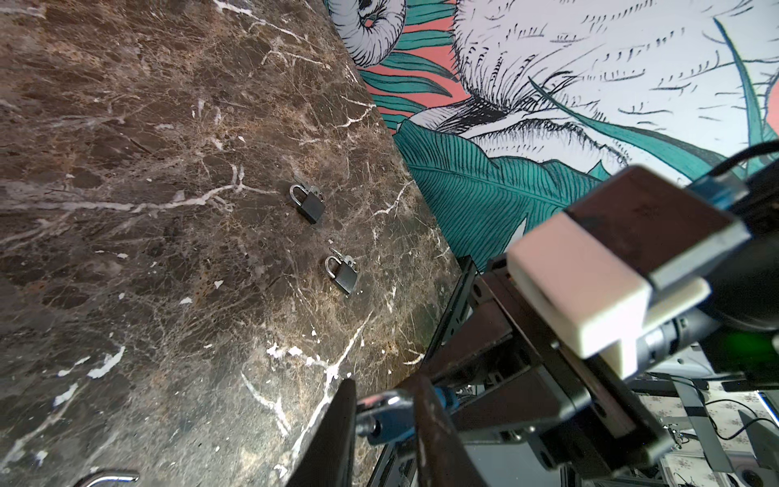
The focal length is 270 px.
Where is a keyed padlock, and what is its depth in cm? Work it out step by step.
Pixel: (345, 276)
Endpoints: (329, 256), (355, 282)
Apparent span = sqrt((355 - 329)**2 + (282 - 256)**2) = 37 px
Actual span ~ 4.8 cm
Depth = focal length * actual span / apparent span = 270 * 4.8 / 37 = 35.0 cm
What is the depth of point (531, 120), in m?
0.54
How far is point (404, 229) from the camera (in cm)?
52.3
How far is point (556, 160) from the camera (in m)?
0.55
